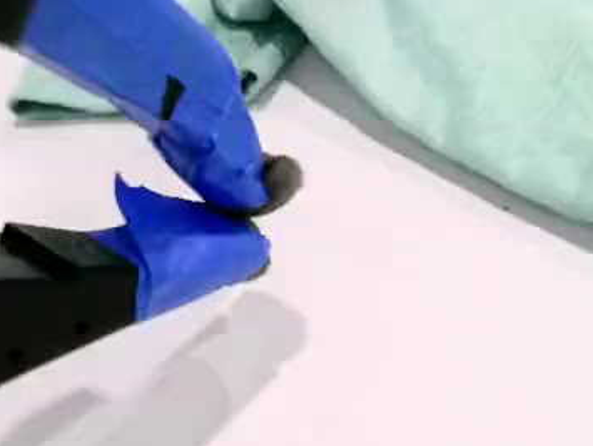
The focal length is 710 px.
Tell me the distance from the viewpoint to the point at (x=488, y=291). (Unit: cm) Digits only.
14.9
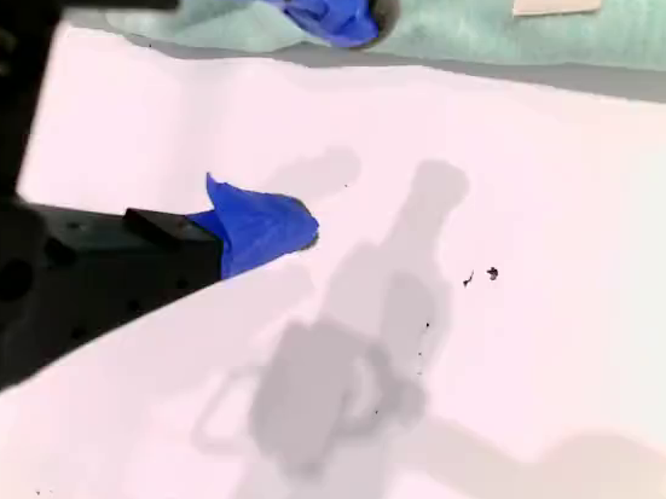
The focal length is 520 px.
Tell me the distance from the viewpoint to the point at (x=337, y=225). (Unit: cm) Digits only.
18.5
